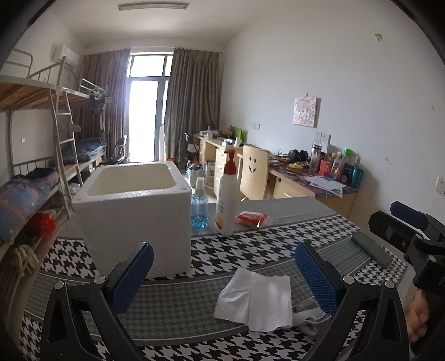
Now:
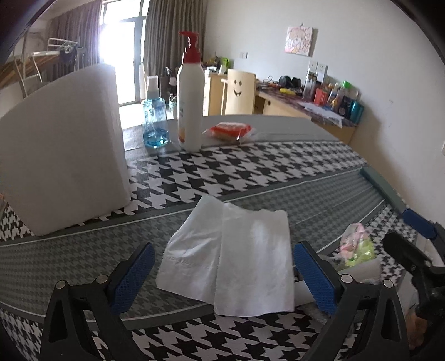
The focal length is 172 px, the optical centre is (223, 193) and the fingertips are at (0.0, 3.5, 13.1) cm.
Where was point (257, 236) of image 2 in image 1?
[271, 290]
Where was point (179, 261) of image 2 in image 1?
[228, 303]
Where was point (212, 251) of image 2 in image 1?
[246, 298]
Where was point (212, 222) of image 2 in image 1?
[245, 283]
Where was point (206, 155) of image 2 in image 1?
[236, 239]
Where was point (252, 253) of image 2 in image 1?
[269, 299]
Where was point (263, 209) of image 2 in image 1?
[275, 275]
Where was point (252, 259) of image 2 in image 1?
[268, 302]
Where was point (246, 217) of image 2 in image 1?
[264, 280]
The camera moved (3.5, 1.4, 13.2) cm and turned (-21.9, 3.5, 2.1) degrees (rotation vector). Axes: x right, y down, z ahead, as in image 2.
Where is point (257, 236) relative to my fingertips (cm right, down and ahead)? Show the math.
In image 1: (271, 290)
Lens distortion: too large to triangulate
Depth ≈ 16.3 cm
Right of the camera = (x − centre x) × depth ÷ focal length = (257 − 223) × 16.3 ÷ 172 = 3.2 cm
Down from the camera = (y − centre y) × depth ÷ focal length = (236 − 193) × 16.3 ÷ 172 = 4.1 cm
From the fingertips = (right, down, depth) − fingertips = (3.2, 4.1, 16.3) − (0.0, 3.5, 13.1) = (3.2, 0.6, 3.2) cm
Between the fingers? no
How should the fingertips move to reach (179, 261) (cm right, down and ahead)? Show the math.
In image 1: (228, 303)
Lens distortion: too large to triangulate
Depth ≈ 13.9 cm
Right of the camera ≈ -3.9 cm
Down from the camera ≈ 6.0 cm
From the fingertips = (right, down, depth) − fingertips = (-3.9, 6.0, 13.9) − (0.0, 3.5, 13.1) = (-3.9, 2.5, 0.8) cm
Between the fingers? no
